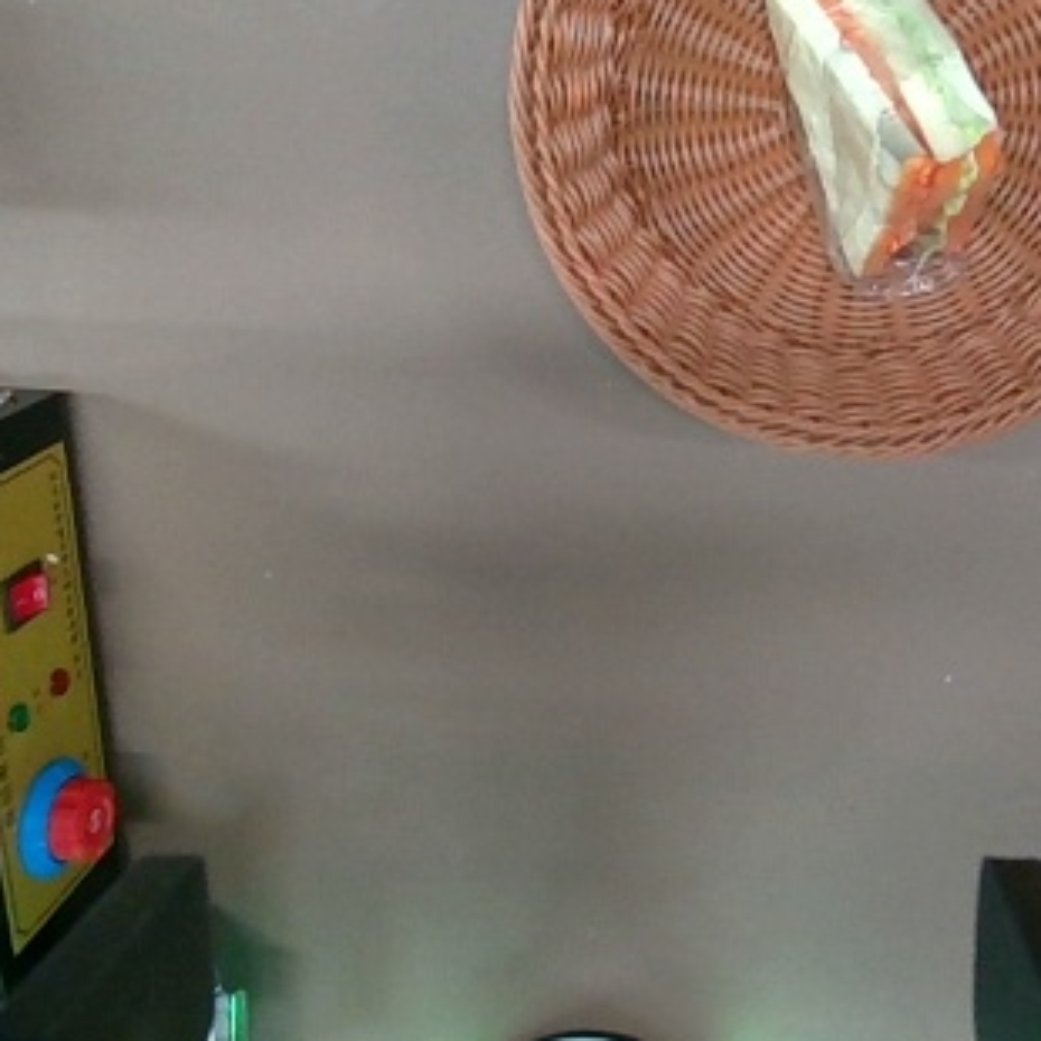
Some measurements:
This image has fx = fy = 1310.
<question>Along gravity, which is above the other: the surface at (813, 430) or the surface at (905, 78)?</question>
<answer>The surface at (905, 78)</answer>
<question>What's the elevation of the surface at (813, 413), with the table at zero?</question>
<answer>5.3 centimetres</answer>
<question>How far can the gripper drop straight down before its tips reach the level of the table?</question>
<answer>45.7 centimetres</answer>
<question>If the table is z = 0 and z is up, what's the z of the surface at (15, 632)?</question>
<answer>7.4 centimetres</answer>
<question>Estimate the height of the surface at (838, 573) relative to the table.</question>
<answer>0.0 centimetres</answer>
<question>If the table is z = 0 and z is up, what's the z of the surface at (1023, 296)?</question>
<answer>2.1 centimetres</answer>
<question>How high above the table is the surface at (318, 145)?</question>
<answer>0.0 centimetres</answer>
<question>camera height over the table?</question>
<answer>59.6 centimetres</answer>
